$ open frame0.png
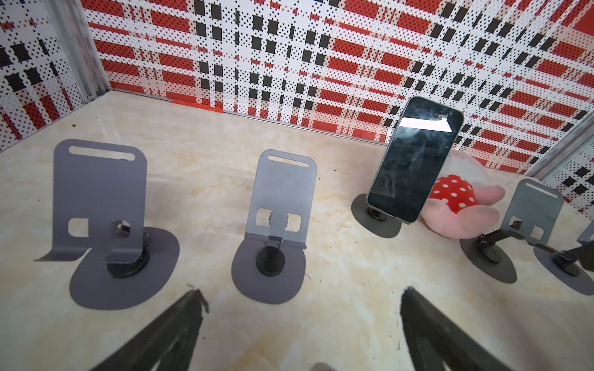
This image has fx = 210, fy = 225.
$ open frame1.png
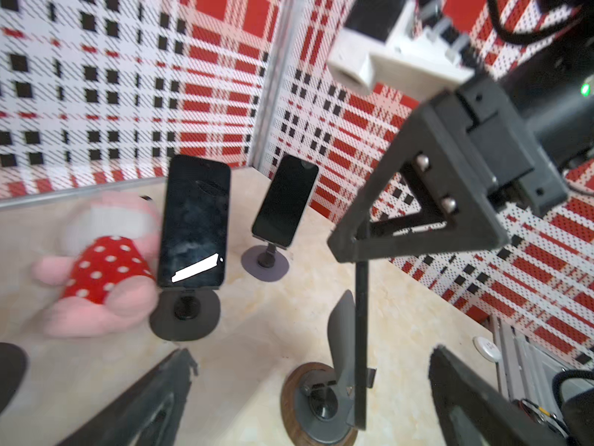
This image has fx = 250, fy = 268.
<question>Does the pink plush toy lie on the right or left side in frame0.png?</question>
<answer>Right</answer>
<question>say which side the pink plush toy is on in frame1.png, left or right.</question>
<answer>Left</answer>
